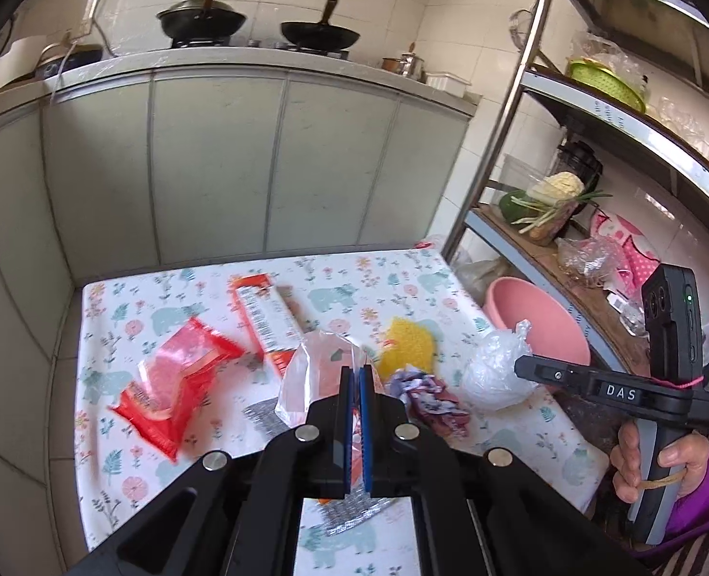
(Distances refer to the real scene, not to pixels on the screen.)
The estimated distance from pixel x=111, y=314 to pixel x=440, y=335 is 391 mm.
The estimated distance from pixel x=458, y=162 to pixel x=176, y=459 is 1348 mm.
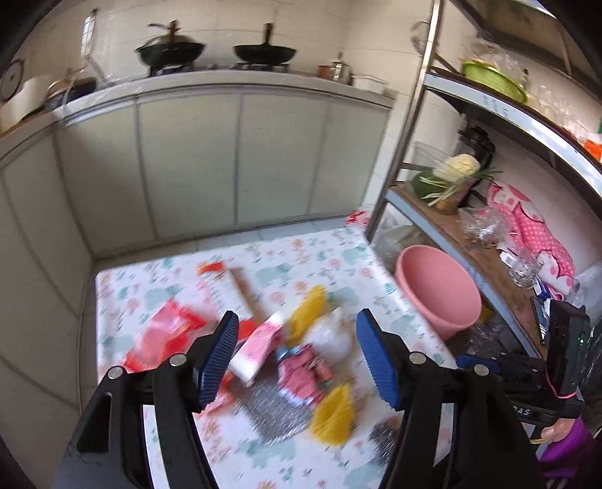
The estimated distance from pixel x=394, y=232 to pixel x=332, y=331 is 593 mm.
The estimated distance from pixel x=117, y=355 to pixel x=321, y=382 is 270 mm.
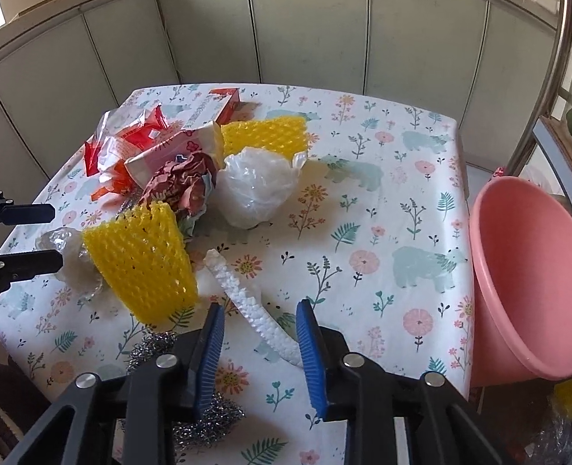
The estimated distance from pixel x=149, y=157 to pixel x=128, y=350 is 158 mm.
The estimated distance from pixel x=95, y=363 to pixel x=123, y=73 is 951 mm.
